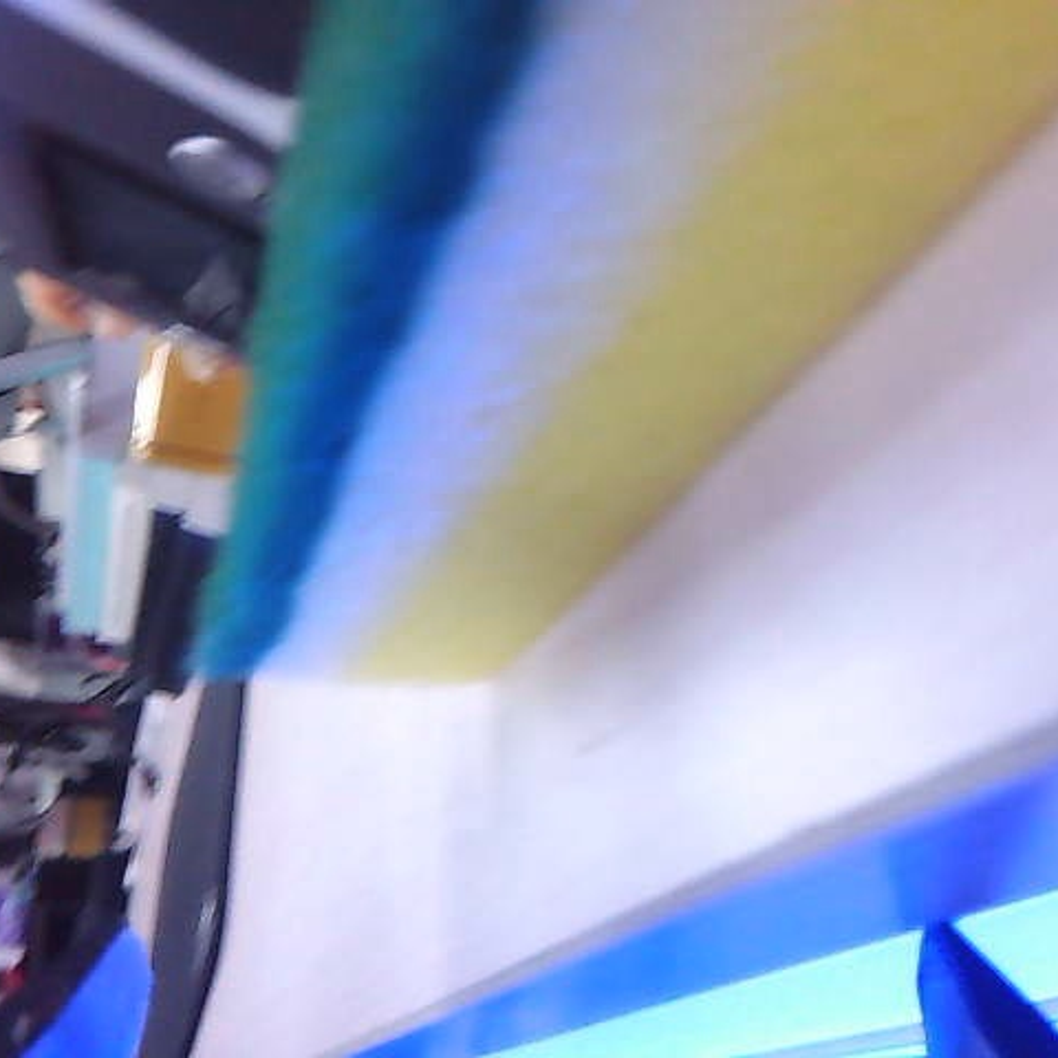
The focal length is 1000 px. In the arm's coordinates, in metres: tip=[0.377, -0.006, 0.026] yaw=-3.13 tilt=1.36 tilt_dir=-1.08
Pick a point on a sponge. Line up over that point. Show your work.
Sponge: at (629, 375)
Where the gripper would land: (525, 915)
Gap right in the image: about 0.050 m
Gap up in the image: about 0.025 m
Image right, in the arm's axes = (cos(yaw), sin(yaw)) = (cos(-3.13), sin(-3.13)) = (-1.000, -0.012)
Image up, in the arm's axes = (-sin(yaw), cos(yaw)) = (0.012, -1.000)
Move = gap right * image right + gap up * image up = 0.050 * (-1.000, -0.012) + 0.025 * (0.012, -1.000) = (-0.050, -0.026) m
Goal = tip + move = (0.377, -0.006) + (-0.050, -0.026) = (0.327, -0.032) m
Distance to move = sqrt((-0.050)^2 + (-0.026)^2) = 0.056 m
Lined up already (within 0.02 m)? 0.056 >= 0.02, so no
